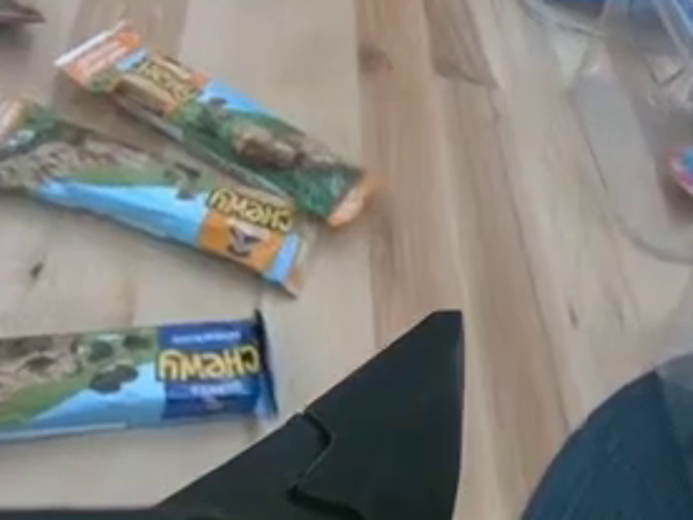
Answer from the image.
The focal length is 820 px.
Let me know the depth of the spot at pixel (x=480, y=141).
16.8 inches.
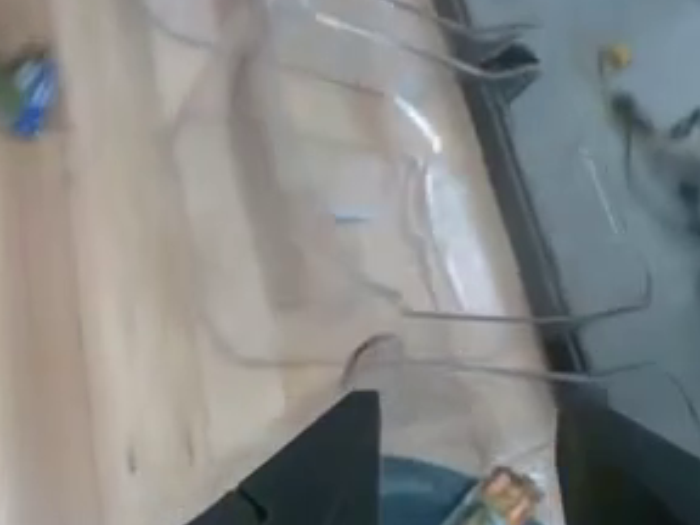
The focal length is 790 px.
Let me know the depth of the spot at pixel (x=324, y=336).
16.8 inches.
